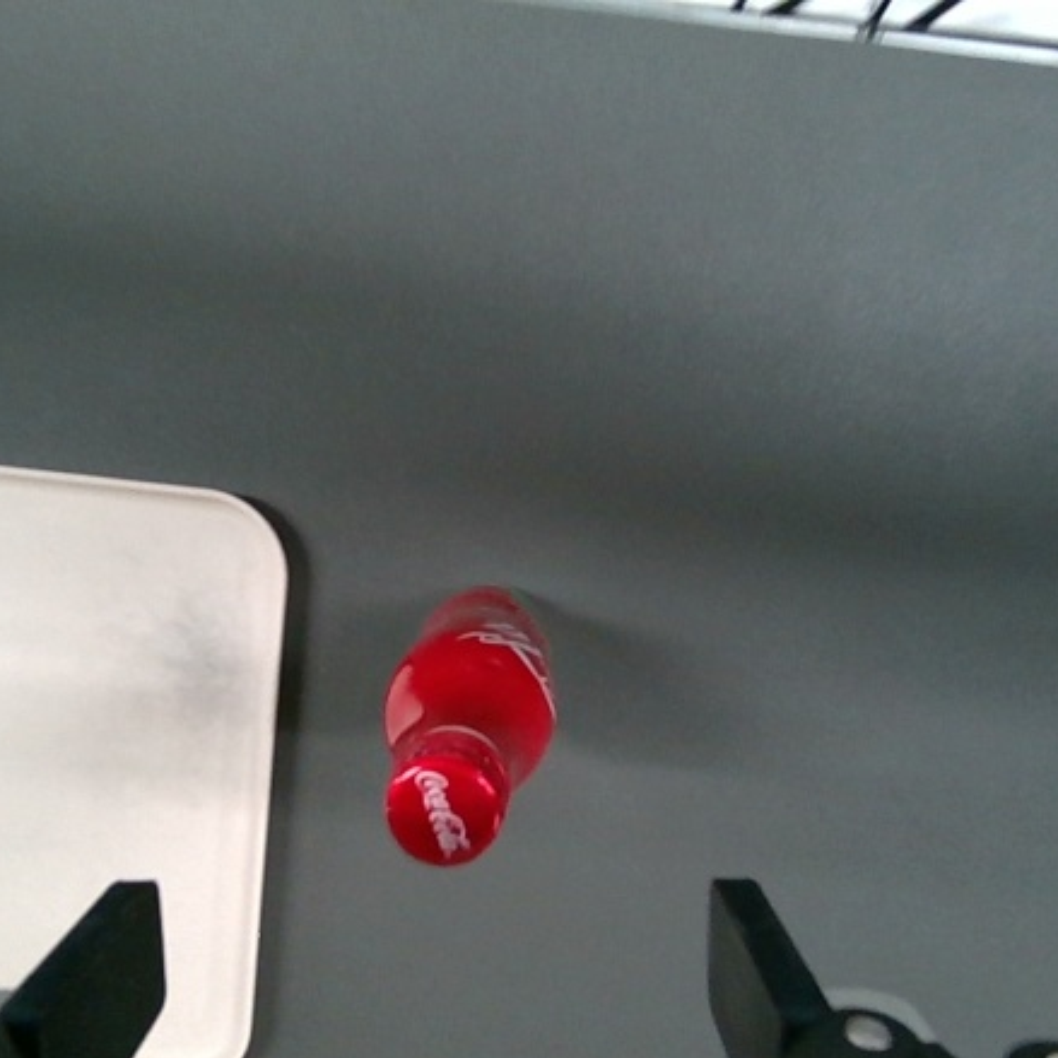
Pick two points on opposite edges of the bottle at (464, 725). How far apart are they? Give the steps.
Physical size ≈ 4.6 cm
Edge pixels: (391, 684), (533, 765)
Size in the image = √((533 − 391)² + (765 − 684)²) = 163 px
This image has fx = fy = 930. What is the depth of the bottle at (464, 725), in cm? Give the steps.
Distance = focal length × physical size ÷ size in the image = 930 × 4.6 ÷ 163 = 26.2 cm
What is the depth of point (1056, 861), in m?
0.391
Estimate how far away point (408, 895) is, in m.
0.401
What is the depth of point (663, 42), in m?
0.355
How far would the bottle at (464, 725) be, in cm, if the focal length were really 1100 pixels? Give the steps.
Distance = focal length × physical size ÷ size in the image = 1100 × 4.6 ÷ 163 = 31.0 cm
